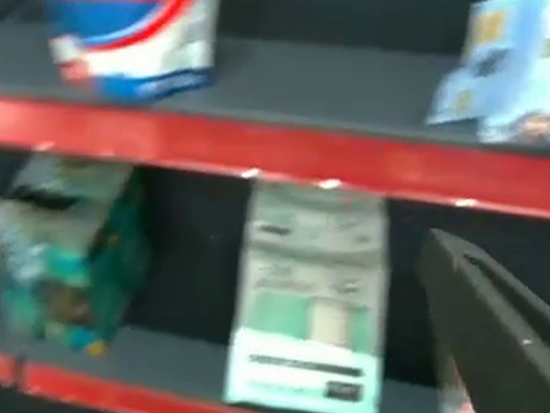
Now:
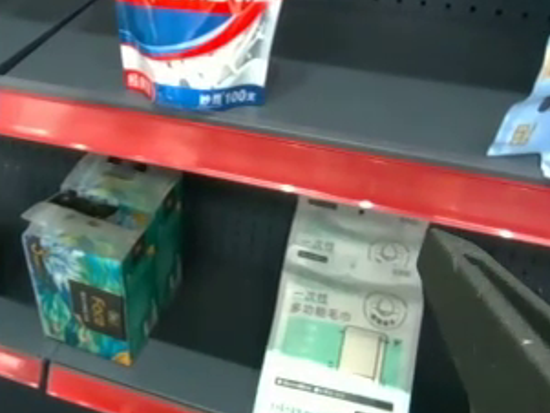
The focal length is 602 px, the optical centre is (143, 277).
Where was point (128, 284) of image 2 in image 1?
[94, 273]
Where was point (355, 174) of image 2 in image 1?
[310, 153]
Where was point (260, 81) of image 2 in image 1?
[204, 64]
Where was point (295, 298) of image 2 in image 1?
[260, 274]
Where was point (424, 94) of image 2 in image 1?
[368, 64]
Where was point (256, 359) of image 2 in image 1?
[225, 336]
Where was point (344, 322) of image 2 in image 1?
[310, 294]
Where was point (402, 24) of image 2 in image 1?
out of view
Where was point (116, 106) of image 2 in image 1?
[64, 101]
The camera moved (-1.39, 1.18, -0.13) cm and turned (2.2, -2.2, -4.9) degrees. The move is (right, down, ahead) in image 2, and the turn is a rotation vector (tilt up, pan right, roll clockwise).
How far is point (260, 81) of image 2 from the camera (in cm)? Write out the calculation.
Same point in image 1: (204, 64)
Lens distortion: small
Without the rotation = (204, 64) rotated by (-2.2, 2.2, 4.9) degrees = (243, 96)
Shift in x = 243 - 260 = -17 px
Pixels from centre = 243 - 143 = 100 px
Depth = (focal length * move right - pixels from centre * move ahead) / shift = (602 * (-1.39) - 100 * (-0.13)) / (-17) = (-836.78 - (-13)) / (-17) = -823.78 / (-17) = 48.5 cm
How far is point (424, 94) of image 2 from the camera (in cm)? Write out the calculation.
Same point in image 1: (368, 64)
Lens distortion: small
Without the rotation = (368, 64) rotated by (-2.2, 2.2, 4.9) degrees = (408, 107)
Shift in x = 408 - 424 = -16 px
Pixels from centre = 408 - 143 = 265 px
Depth = (focal length * move right - pixels from centre * move ahead) / shift = (602 * (-1.39) - 265 * (-0.13)) / (-16) = (-836.78 - (-34.45)) / (-16) = -802.33 / (-16) = 50.1 cm
